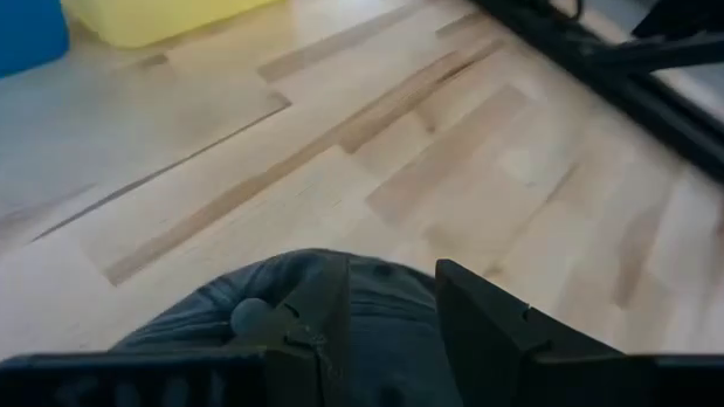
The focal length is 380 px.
Which is the more distant of the surface at <188, 340> and the surface at <564, 156>? Reply in plain English. Answer: The more distant is the surface at <564, 156>.
Please tell me the depth of the surface at <490, 370> as seen from the camera. Reply in plain English. Answer: About 7.2 centimetres from the camera.
does the surface at <440, 202> exceed 10 centimetres in distance from the camera
Reply YES or NO. Answer: YES
Distance, the surface at <232, 142> to the surface at <356, 109>? Reply in plain English. Answer: That's roughly 9.6 centimetres.
At what distance from the camera does the surface at <232, 142> appear? Reply in plain English. Answer: The surface at <232, 142> sits about 24.2 centimetres away.
Depth-wise, the surface at <356, 109> or the surface at <144, 292>: which comes first? Reply in plain English. Answer: It looks like the surface at <144, 292> is nearer.
Length of the straight line joining the surface at <440, 202> and the surface at <144, 292>? Reply in plain English. Answer: It comes to 18.3 centimetres.
For the log: distance between the surface at <490, 370> and the surface at <188, 340>? Reply in plain English. Answer: Roughly 12.9 centimetres in a straight line.
